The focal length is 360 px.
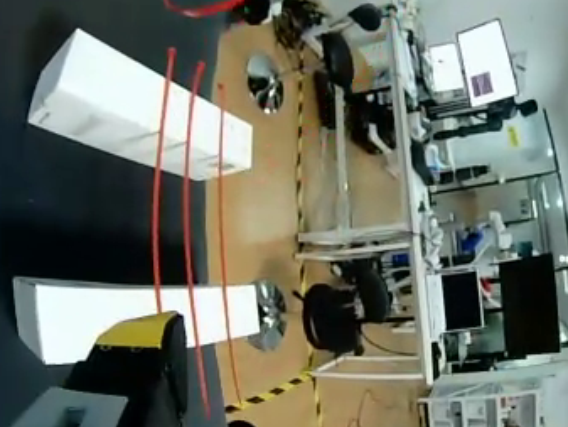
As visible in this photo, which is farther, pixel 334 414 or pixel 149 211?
pixel 334 414

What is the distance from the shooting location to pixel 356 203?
311.9 cm

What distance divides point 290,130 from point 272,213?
1.940 feet

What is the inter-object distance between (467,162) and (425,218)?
4071 mm

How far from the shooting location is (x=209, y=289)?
38.5cm

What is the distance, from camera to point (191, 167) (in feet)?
1.54

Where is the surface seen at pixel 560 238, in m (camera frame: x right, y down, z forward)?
(4.216, 0.538, 4.318)

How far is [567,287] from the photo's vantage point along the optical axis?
4.32 meters

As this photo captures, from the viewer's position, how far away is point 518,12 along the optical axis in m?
2.54

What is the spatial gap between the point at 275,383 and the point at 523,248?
15.547 feet

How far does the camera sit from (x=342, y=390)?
2351mm

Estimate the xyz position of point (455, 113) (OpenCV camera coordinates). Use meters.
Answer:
(1.484, -0.868, 2.759)

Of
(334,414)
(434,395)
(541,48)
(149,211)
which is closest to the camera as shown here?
(149,211)

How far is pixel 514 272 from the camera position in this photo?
175.3cm

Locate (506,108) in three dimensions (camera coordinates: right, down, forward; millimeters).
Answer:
(1973, -931, 2642)

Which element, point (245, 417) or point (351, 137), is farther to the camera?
point (351, 137)

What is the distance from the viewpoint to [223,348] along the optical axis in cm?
153.9

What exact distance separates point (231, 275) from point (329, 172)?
4.276 feet

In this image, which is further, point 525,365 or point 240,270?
point 525,365

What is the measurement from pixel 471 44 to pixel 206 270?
2391 millimetres

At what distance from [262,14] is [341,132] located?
1.12 metres

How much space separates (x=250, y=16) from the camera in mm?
1532

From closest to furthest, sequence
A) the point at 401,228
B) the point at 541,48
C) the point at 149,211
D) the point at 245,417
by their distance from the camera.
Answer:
the point at 149,211
the point at 245,417
the point at 401,228
the point at 541,48
